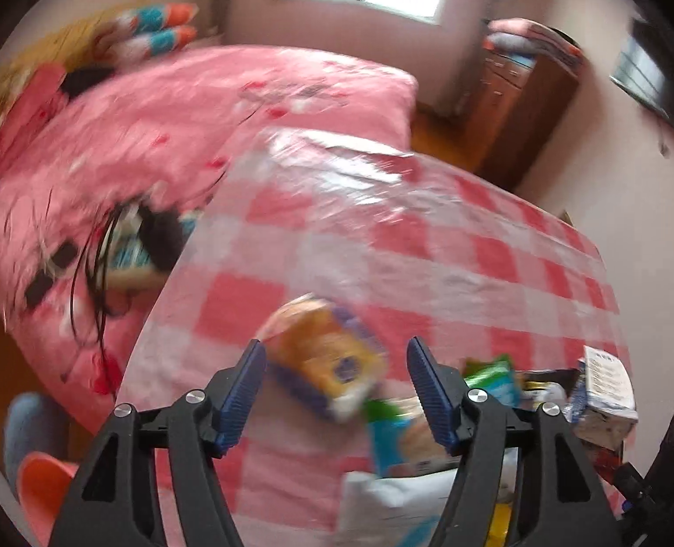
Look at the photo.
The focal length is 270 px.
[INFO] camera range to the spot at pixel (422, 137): 1.653 metres.
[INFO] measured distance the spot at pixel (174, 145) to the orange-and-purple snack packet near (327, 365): 0.551 metres.
